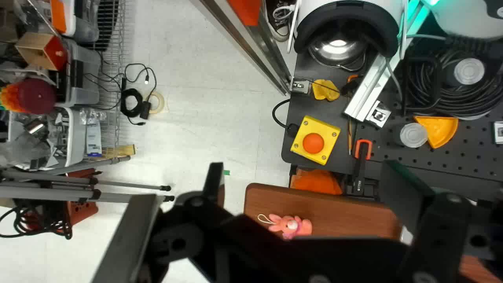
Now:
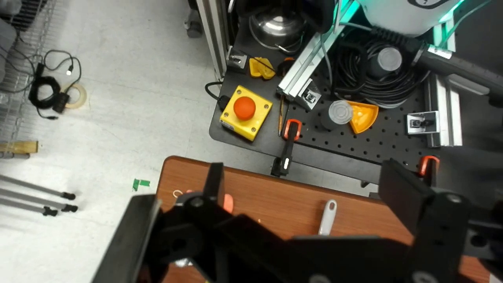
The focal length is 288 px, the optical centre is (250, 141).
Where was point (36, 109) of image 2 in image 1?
[127, 118]
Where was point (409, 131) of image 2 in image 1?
[497, 140]
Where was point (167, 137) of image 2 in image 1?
[239, 130]
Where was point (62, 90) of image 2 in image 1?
[144, 99]
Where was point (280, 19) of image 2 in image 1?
[340, 43]
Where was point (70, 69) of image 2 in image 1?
[146, 79]
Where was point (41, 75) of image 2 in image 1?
[125, 88]
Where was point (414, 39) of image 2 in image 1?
[499, 45]
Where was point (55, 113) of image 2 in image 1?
[143, 119]
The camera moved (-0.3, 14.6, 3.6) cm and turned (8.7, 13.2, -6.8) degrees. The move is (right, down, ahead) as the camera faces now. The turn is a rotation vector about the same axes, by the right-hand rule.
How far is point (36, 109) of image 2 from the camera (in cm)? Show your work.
Same point in image 1: (127, 118)
Lens distortion: small
Without the rotation = (127, 118) rotated by (-8.7, -13.2, 6.8) degrees = (41, 141)
Disparity in y = 141 - 109 = 32 px
Pixels from centre = 141 - 141 = 0 px
Depth = (focal length * move down - pixels from centre * move ahead) / disparity = (288 * 14.6 - 0 * 3.6) / 32 = (4204.8 - 0) / 32 = 4204.8 / 32 = 131.4 cm
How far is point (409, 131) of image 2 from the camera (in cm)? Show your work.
Same point in image 1: (497, 140)
Lens distortion: small
Without the rotation = (497, 140) rotated by (-8.7, -13.2, 6.8) degrees = (399, 203)
Disparity in y = 203 - 131 = 72 px
Pixels from centre = 203 - 141 = 62 px
Depth = (focal length * move down - pixels from centre * move ahead) / disparity = (288 * 14.6 - 62 * 3.6) / 72 = (4204.8 - 223.2) / 72 = 3981.6 / 72 = 55.3 cm
